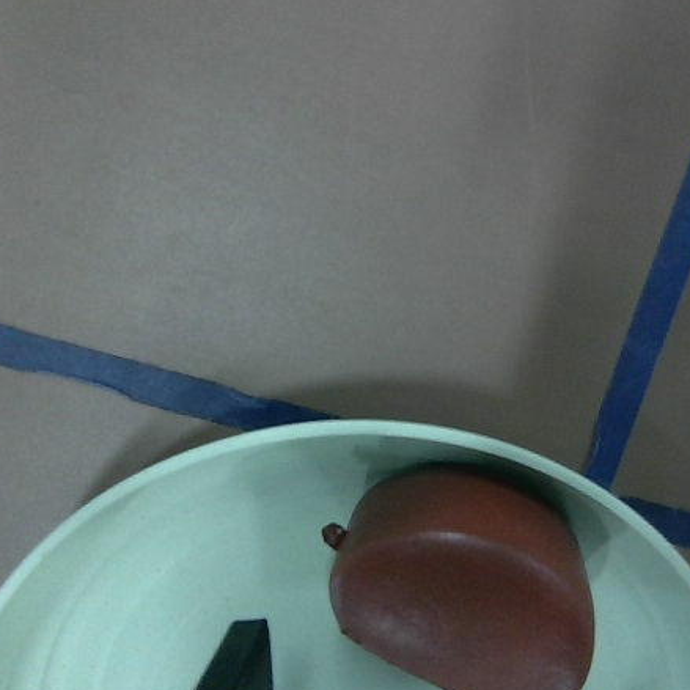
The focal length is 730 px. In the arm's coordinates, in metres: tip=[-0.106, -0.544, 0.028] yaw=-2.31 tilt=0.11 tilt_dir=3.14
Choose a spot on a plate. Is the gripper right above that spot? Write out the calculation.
Plate: pixel (87, 654)
Spot straight below the gripper: (488, 636)
Offset right in the picture ≈ -0.098 m
Offset up in the picture ≈ -0.017 m
Picture right, in the arm's axes = (cos(yaw), sin(yaw)) = (cos(-2.31), sin(-2.31)) = (-0.674, -0.739)
Picture up, in the arm's axes = (-sin(yaw), cos(yaw)) = (0.739, -0.674)
Move = offset right * picture right + offset up * picture up = -0.098 * (-0.674, -0.739) + (-0.017) * (0.739, -0.674) = (0.053, 0.084) m
Target = tip + move = (-0.106, -0.544) + (0.053, 0.084) = (-0.053, -0.460) m
Distance to move = sqrt(0.053^2 + 0.084^2) = 0.099 m
Lined up (within 0.02 m)? 0.099 >= 0.02, so no
